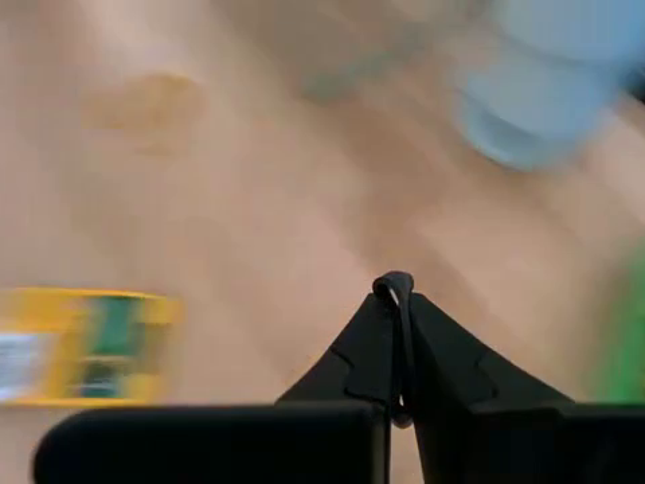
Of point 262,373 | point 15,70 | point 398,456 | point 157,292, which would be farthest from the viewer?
point 15,70

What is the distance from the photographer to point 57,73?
0.394 meters

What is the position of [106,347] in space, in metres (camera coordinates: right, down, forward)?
(-0.134, 0.066, 0.283)

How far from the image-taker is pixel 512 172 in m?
0.337

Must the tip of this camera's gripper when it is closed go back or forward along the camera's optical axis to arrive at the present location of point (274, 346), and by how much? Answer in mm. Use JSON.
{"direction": "forward", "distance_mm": 181}

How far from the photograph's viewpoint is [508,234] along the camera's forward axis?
315 mm

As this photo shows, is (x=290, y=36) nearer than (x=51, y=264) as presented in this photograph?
No

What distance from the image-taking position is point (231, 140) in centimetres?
35.9

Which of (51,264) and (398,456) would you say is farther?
(51,264)

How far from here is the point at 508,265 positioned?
30.5 cm

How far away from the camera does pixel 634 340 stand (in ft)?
0.811

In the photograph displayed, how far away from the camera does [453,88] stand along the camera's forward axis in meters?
0.374

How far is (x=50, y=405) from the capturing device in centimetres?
27.1

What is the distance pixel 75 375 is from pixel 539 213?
0.334 m

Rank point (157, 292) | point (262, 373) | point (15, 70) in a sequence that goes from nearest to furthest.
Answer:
point (262, 373), point (157, 292), point (15, 70)

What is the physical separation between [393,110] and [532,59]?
0.131 m

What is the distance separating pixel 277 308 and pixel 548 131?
0.219 m

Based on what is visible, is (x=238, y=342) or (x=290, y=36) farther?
(x=290, y=36)

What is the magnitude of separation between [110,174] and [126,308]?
0.116 meters

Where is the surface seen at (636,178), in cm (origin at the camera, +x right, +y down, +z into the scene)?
(25.3, -5.1, 33.0)

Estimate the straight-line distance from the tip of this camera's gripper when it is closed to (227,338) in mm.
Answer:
207

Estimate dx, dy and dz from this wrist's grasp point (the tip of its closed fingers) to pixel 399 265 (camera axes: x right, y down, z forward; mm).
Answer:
(36, -1, 200)

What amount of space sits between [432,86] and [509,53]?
113mm

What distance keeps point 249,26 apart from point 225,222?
0.204 meters

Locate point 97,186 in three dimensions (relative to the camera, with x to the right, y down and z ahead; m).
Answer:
(-0.169, -0.042, 0.345)

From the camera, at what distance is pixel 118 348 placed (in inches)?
11.14

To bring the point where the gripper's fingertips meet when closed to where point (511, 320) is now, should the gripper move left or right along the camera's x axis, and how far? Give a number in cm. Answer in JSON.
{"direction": "right", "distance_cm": 10.9}
